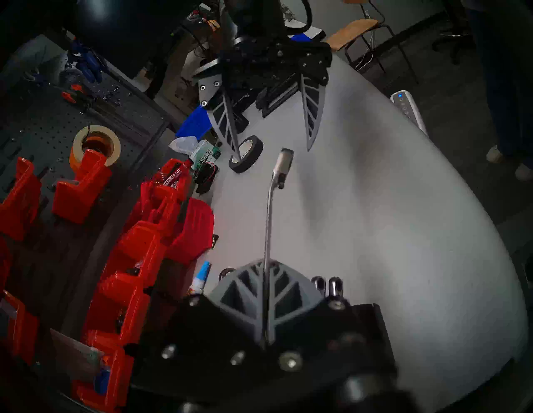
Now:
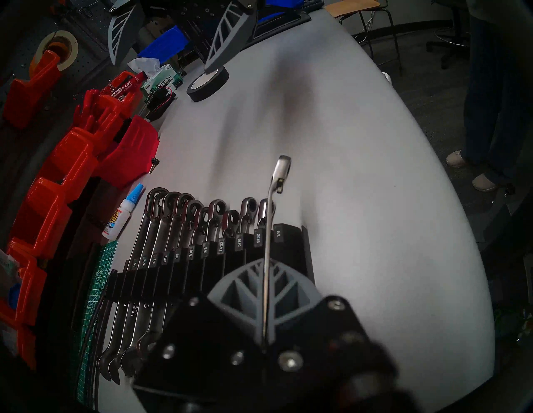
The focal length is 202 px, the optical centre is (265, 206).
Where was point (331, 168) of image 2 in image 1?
[390, 237]
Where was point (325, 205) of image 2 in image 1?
[393, 277]
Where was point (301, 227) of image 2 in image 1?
[374, 302]
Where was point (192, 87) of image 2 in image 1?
[233, 160]
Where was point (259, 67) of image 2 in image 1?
[289, 132]
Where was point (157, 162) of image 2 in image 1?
[216, 237]
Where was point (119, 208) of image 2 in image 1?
[191, 287]
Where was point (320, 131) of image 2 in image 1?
[369, 197]
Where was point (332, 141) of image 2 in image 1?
[384, 207]
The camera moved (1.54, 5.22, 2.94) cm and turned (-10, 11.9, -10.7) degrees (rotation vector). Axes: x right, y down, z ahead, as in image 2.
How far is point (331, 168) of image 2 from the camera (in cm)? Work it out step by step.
In image 1: (390, 237)
Lens distortion: small
Without the rotation = (390, 237) rotated by (10, -11.9, 10.7) degrees = (333, 217)
Shift in y = 217 - 168 = 49 px
Pixels from centre = 217 - 206 = 11 px
Depth = (focal length · move down - pixels from centre · move ahead) / shift = (202 · 5.22 - 11 · 2.94) / 49 = (1054.44 - 32.34) / 49 = 1022.1 / 49 = 20.9 cm
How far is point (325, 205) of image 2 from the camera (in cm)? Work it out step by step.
In image 1: (393, 277)
Lens distortion: too large to triangulate
Depth ≈ 18.1 cm
